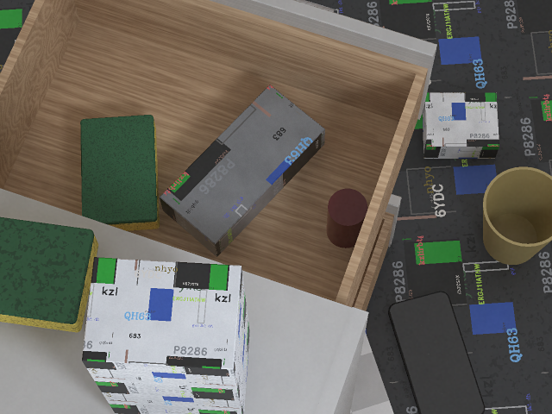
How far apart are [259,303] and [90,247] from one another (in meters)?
0.133

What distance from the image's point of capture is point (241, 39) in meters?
1.185

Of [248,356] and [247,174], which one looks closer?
[248,356]

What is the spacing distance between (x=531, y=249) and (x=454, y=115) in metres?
0.196

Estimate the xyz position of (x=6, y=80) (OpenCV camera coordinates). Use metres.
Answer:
(-0.227, -0.106, 1.132)

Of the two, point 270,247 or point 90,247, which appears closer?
point 90,247

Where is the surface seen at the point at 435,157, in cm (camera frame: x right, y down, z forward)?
(18.3, -5.7, 154.1)

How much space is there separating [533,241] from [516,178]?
0.314ft

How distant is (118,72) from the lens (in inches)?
49.12

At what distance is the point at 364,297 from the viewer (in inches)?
53.74

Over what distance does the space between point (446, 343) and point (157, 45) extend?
46.9cm

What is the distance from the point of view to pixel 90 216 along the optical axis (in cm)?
117.0

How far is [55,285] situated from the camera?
996 millimetres

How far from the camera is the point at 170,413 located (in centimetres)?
97.4

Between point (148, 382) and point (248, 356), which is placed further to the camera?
point (248, 356)

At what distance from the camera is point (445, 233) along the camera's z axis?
1514 mm

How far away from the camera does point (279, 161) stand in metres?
1.175
